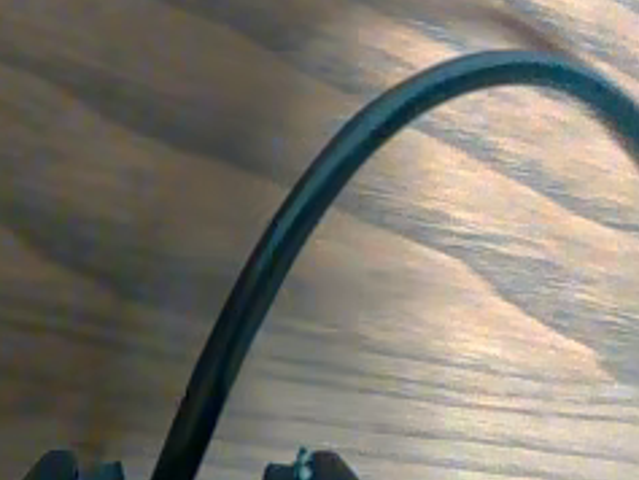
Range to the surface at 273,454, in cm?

11.9 cm

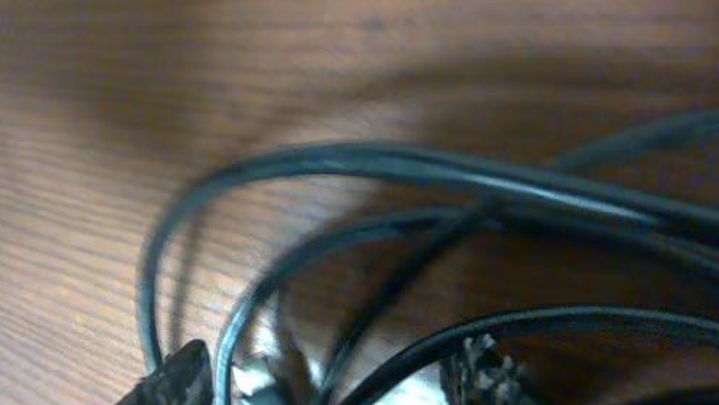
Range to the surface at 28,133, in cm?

13.6 cm

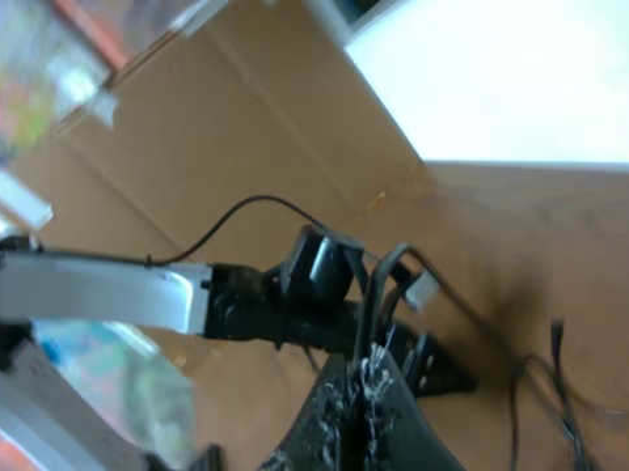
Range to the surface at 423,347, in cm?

40.7 cm

